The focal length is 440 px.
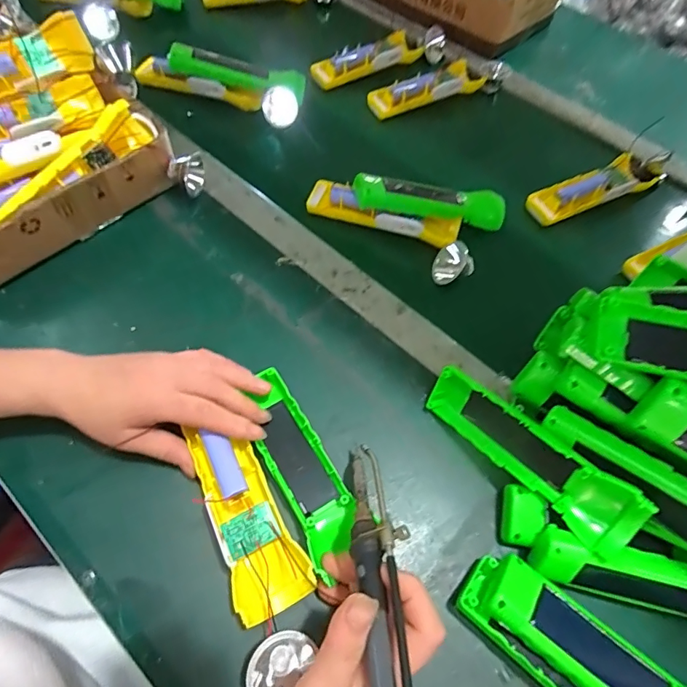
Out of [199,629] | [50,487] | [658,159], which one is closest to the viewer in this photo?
[199,629]

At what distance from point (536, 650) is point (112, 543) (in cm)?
29.5

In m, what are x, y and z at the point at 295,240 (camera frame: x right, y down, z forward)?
(-0.050, -0.106, 0.454)

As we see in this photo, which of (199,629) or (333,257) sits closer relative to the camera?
(199,629)

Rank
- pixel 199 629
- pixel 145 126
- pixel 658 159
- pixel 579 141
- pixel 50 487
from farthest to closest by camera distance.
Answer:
pixel 579 141 → pixel 658 159 → pixel 145 126 → pixel 50 487 → pixel 199 629

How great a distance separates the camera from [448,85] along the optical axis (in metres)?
0.589

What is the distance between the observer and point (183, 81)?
0.547 meters

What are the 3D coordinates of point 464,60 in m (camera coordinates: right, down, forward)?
(0.172, -0.403, 0.628)

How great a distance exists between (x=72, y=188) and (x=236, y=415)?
0.830 ft

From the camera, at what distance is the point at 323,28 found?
73.3 cm

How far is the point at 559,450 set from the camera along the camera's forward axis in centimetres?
30.2

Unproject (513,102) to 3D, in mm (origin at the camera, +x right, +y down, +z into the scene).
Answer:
(242, -342, 629)

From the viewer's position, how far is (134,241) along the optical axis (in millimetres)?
456

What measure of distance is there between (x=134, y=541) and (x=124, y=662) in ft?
0.319

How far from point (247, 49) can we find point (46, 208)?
0.524 metres

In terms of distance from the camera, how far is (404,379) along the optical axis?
15.44 inches

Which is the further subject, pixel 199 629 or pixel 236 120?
pixel 236 120

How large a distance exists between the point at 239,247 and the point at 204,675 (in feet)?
1.144

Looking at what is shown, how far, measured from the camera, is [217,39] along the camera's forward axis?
2.350ft

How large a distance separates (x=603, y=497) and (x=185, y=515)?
29.7cm

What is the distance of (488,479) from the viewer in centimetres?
35.4

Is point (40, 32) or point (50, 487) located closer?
point (50, 487)

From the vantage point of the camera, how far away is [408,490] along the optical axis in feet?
1.134
